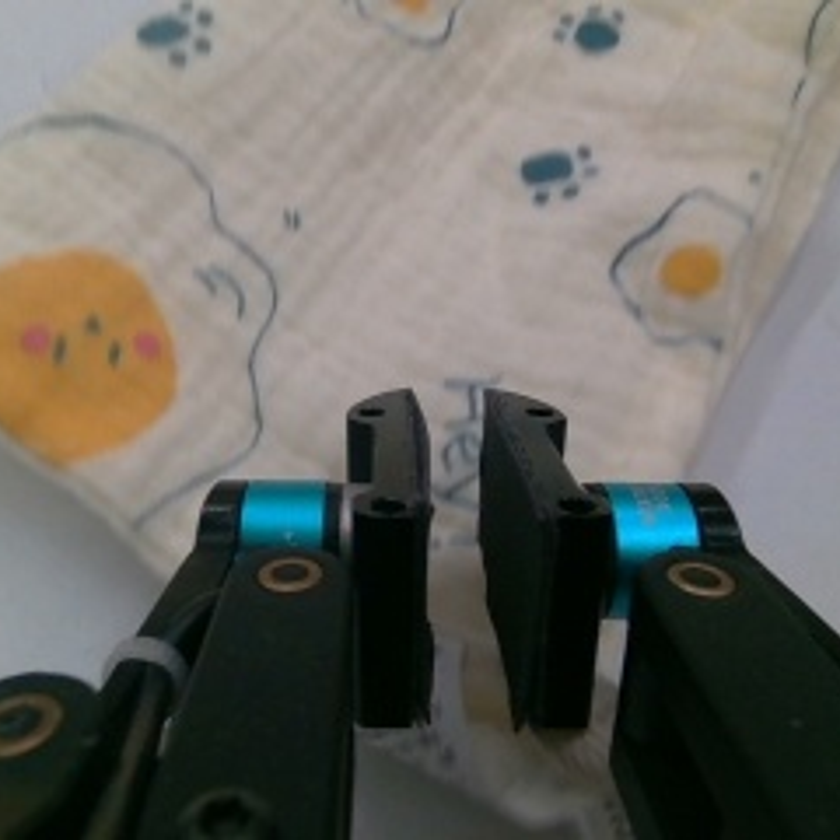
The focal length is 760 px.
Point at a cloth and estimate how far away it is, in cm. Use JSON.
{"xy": [344, 201], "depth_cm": 15.0}
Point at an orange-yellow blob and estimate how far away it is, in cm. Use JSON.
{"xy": [57, 348], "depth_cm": 12.9}
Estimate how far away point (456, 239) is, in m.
0.144
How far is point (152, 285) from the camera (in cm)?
13.7
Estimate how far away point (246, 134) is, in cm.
15.3
